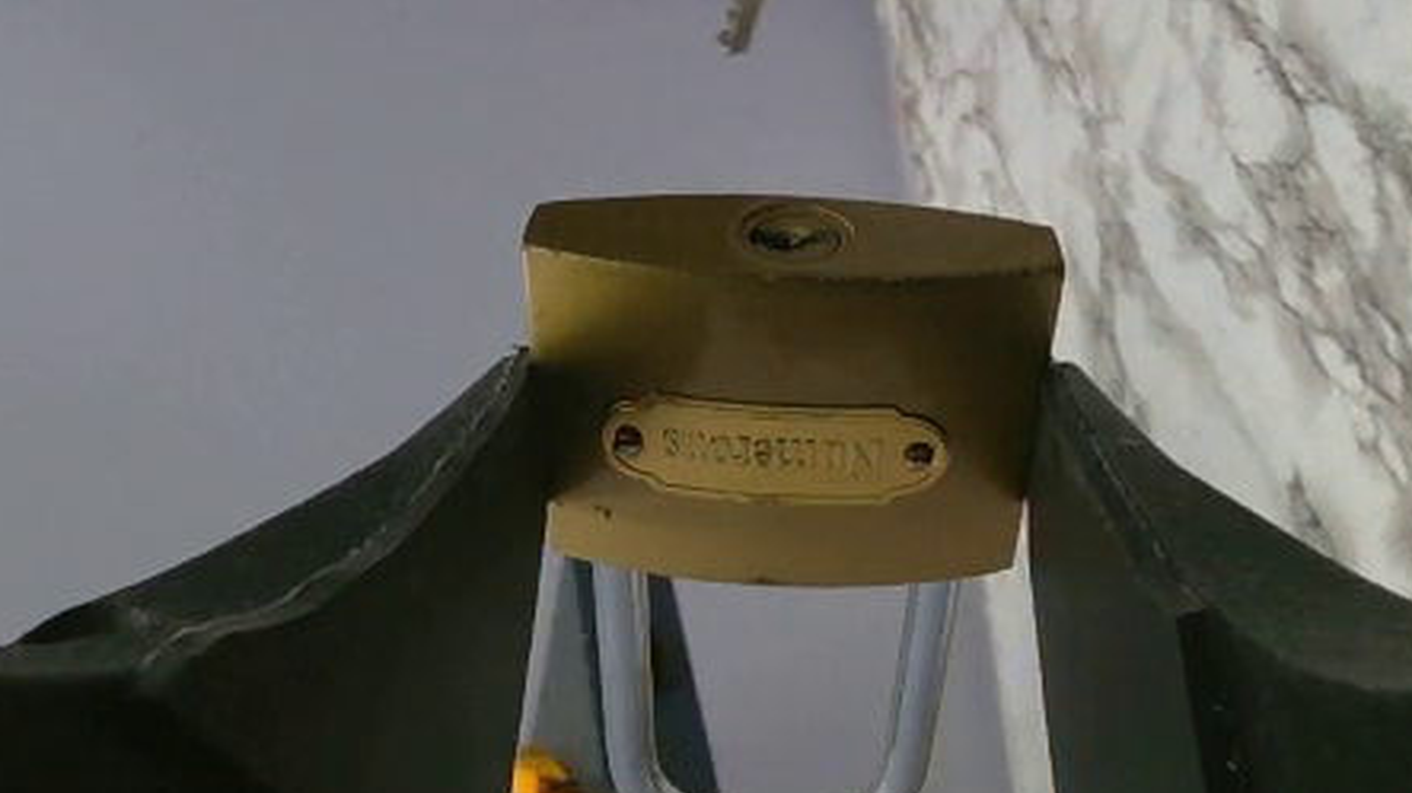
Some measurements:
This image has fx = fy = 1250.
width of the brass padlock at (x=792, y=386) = 5.4 cm
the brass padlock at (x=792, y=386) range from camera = 13.1 cm
